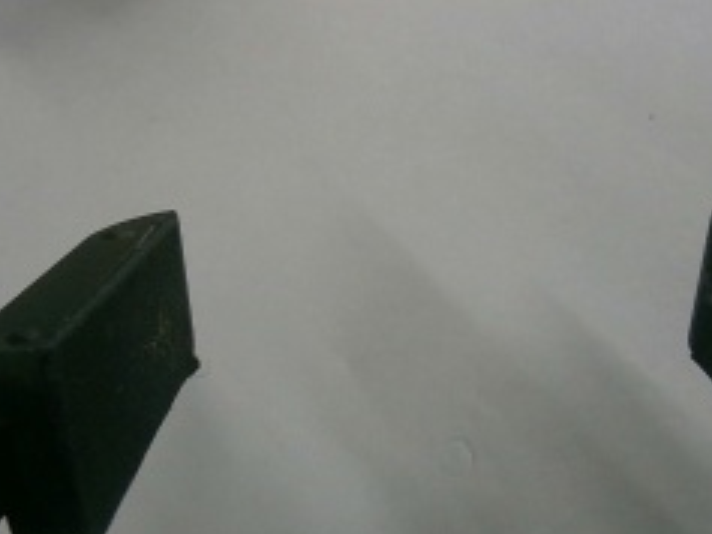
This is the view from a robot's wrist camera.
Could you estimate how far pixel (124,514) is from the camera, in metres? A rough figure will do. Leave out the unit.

0.13

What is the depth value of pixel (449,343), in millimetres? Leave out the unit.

133

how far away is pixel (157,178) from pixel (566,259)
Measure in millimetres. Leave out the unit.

104

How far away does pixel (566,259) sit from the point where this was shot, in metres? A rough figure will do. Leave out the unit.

0.14

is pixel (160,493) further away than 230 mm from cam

no

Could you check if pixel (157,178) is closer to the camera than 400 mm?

yes

